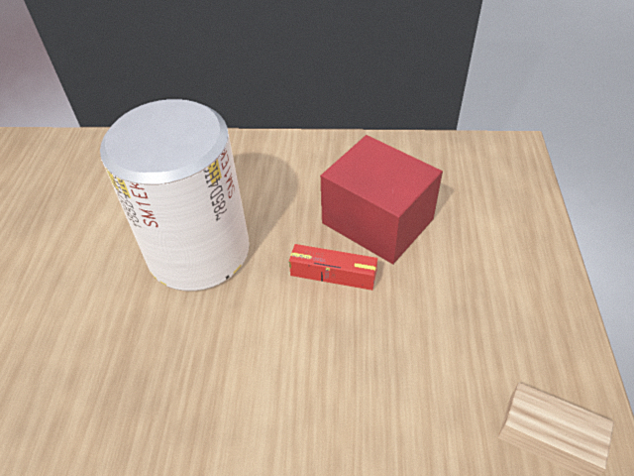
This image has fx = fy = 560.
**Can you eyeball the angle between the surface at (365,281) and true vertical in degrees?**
0°.

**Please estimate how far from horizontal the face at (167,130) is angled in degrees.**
0°.

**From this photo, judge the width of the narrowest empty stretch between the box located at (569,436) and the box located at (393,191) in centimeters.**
11.6 centimetres.

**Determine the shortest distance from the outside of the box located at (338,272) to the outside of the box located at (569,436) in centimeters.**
10.8 centimetres.

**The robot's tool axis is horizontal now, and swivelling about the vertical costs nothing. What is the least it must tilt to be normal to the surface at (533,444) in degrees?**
0°.

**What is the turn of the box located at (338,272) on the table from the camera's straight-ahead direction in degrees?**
74°.

